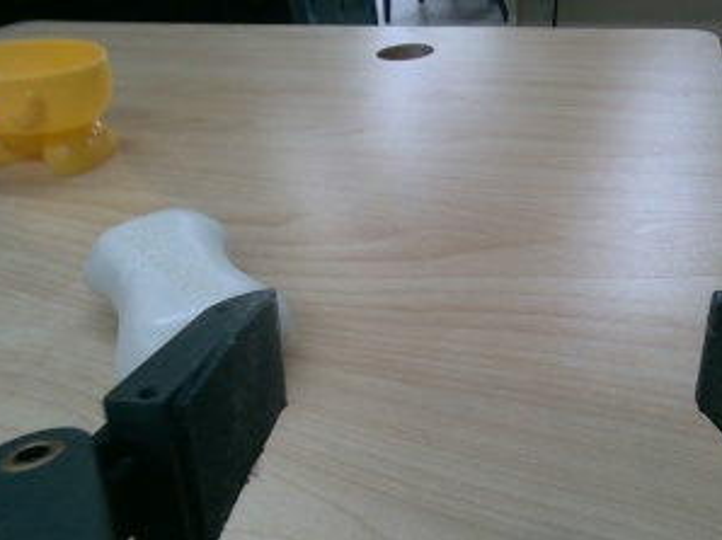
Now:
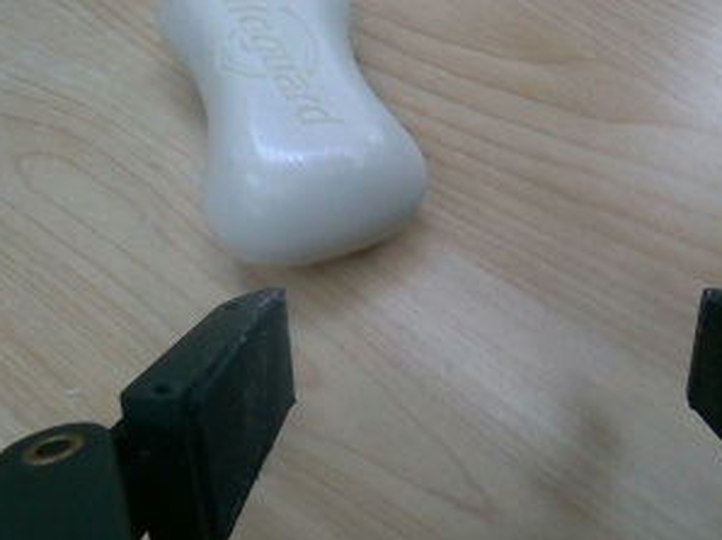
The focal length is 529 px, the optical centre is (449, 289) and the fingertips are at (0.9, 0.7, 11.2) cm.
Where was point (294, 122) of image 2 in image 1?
[179, 294]
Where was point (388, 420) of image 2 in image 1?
[286, 500]
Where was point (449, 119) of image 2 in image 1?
[314, 288]
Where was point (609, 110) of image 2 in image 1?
[433, 251]
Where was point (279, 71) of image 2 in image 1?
[169, 270]
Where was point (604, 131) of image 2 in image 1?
[430, 265]
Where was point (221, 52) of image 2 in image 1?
[126, 271]
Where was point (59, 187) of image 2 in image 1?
out of view
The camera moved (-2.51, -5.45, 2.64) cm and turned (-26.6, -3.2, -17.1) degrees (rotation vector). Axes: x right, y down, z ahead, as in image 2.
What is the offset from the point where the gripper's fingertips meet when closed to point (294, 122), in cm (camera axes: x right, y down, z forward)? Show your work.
Match in image 1: (179, 294)
Lens distortion: small
With the camera's turn undone = (179, 294) rotated by (26.6, 3.2, 17.1) degrees = (229, -53)
Shift in y = -53 - 122 = -175 px
Pixels from centre = -53 - 289 = -342 px
Depth = (focal length × move down - pixels from centre × move ahead) / shift = (529 × (-5.45) - (-342) × 2.64) / (-175) = (-2883.05 - (-902.88)) / (-175) = -1980.17 / (-175) = 11.3 cm
Right of the camera = (x - centre x) × depth / focal length = (294 - 449) × 11.3 / 529 = -3.3 cm
Down from the camera = (y - centre y) × depth / focal length = (122 - 289) × 11.3 / 529 = -3.6 cm
From the fingertips = (right, down, depth) - fingertips = (-3.3, -3.6, 11.3) - (0.9, 0.7, 11.2) = (-4.2, -4.3, 0.1) cm
Between the fingers? no
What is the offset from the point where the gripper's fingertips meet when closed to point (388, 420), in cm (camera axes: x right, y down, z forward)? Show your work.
Match in image 1: (286, 500)
Lens distortion: small
With the camera's turn undone = (286, 500) rotated by (26.6, 3.2, 17.1) degrees = (309, 198)
Shift in y = 198 - 420 = -222 px
Pixels from centre = 198 - 289 = -91 px
Depth = (focal length × move down - pixels from centre × move ahead) / shift = (529 × (-5.45) - (-91) × 2.64) / (-222) = (-2883.05 - (-240.24)) / (-222) = -2642.81 / (-222) = 11.9 cm
Right of the camera = (x - centre x) × depth / focal length = (388 - 449) × 11.9 / 529 = -1.4 cm
Down from the camera = (y - centre y) × depth / focal length = (420 - 289) × 11.9 / 529 = 2.9 cm
From the fingertips = (right, down, depth) - fingertips = (-1.4, 2.9, 11.9) - (0.9, 0.7, 11.2) = (-2.3, 2.2, 0.7) cm
Between the fingers? no
